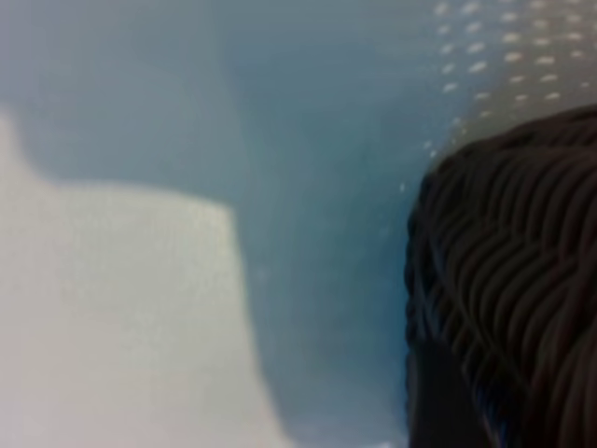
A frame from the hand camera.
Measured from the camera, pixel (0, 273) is 11 centimetres away.
